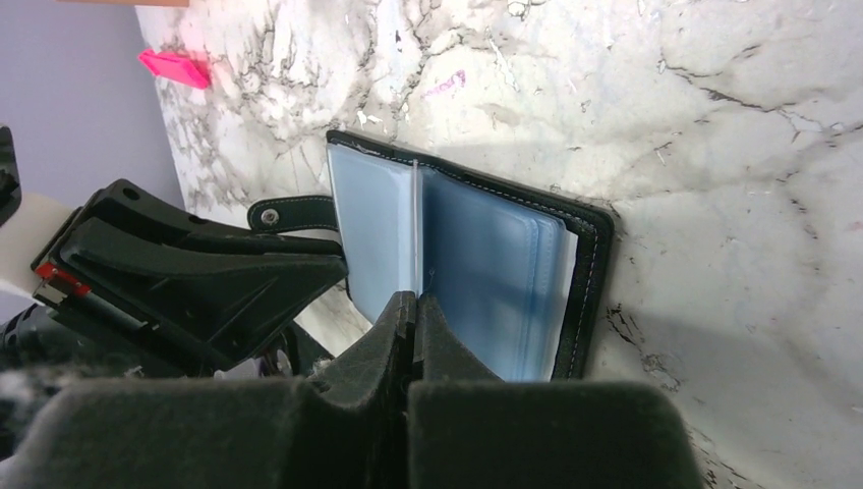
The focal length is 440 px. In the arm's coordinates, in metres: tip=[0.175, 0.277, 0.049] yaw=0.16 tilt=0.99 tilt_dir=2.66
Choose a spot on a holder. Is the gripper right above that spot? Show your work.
Holder: pixel (499, 270)
Where the gripper would land: (484, 278)
Error right in the picture ≈ 0.007 m
Error up in the picture ≈ 0.006 m
Picture right, in the arm's axes = (cos(yaw), sin(yaw)) = (cos(0.16), sin(0.16)) = (0.987, 0.159)
Picture up, in the arm's axes = (-sin(yaw), cos(yaw)) = (-0.159, 0.987)
Move = error right × picture right + error up × picture up = 0.007 × (0.987, 0.159) + 0.006 × (-0.159, 0.987) = (0.006, 0.007) m
Target = tip + move = (0.175, 0.277) + (0.006, 0.007) = (0.181, 0.284) m
Distance to move = √(0.006² + 0.007²) = 0.009 m
Lined up (within 0.02 m)? 0.009 < 0.02, so yes
